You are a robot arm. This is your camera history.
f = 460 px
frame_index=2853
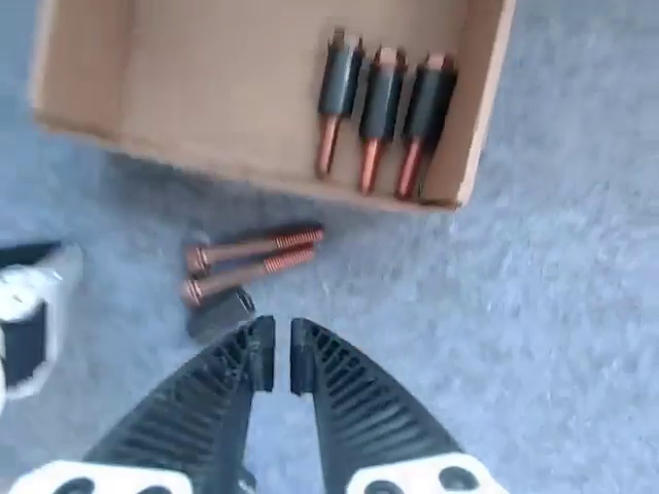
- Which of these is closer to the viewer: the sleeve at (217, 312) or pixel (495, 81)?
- pixel (495, 81)
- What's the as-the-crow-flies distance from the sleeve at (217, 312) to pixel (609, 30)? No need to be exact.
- 251mm
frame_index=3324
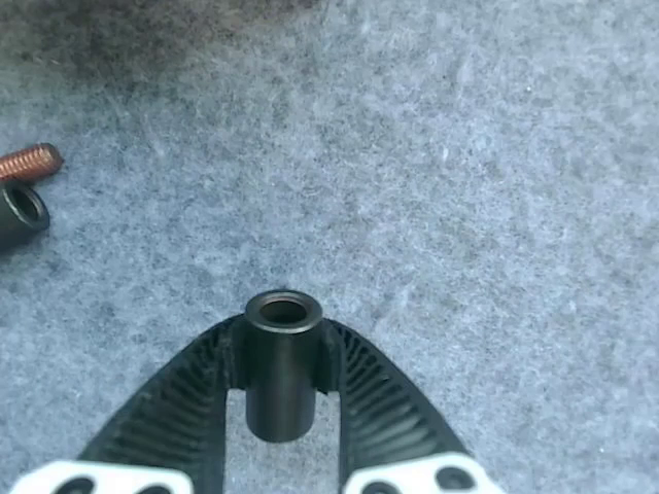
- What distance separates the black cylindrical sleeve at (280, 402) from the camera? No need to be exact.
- 113mm
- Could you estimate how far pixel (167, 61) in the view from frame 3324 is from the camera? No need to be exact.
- 155mm
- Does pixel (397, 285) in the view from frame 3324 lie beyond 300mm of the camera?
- no
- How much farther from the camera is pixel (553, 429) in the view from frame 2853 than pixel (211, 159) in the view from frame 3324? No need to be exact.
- 103mm
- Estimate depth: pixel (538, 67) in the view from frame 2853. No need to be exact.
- 238mm
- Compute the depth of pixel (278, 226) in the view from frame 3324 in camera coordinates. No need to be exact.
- 151mm
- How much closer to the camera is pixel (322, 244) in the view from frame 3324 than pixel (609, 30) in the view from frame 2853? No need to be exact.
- 83mm
